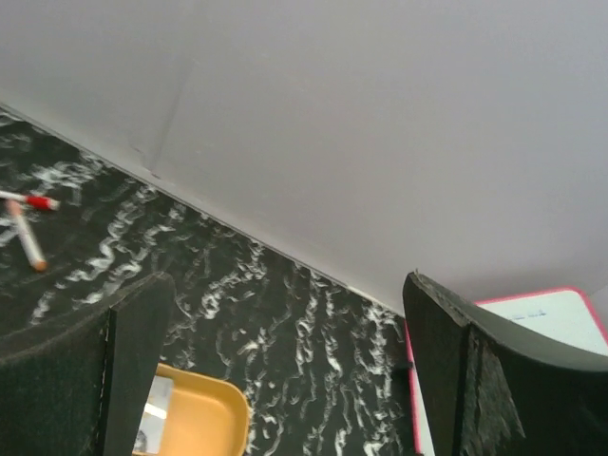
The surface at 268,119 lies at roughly 66.2 centimeters from the camera.
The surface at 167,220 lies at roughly 70.3 centimeters from the camera.
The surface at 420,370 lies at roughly 12.8 centimeters from the camera.
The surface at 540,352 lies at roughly 7.1 centimeters from the camera.
